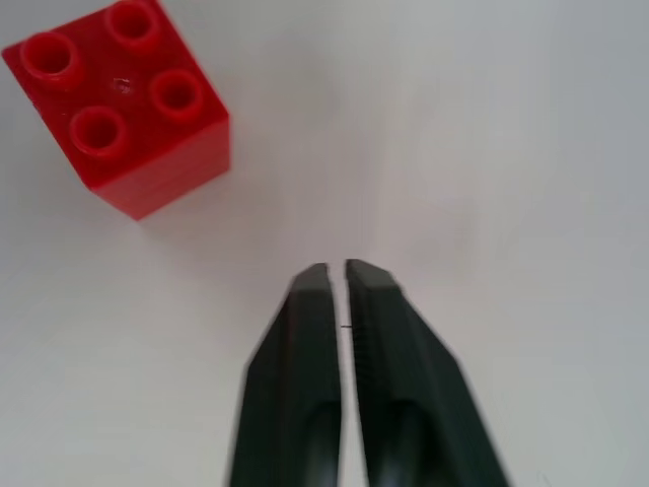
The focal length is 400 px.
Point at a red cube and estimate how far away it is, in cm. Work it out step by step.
Location: (116, 85)
Edge pixels: (60, 145), (194, 59)
Span in the image = √((194 − 60)² + (145 − 59)²) = 159 px
Physical span ≈ 3.6 cm
Depth = focal length × physical span ÷ span in the image = 400 × 3.6 ÷ 159 = 9.1 cm
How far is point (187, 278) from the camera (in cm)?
12.3
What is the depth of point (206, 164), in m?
0.111
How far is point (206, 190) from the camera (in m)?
0.127
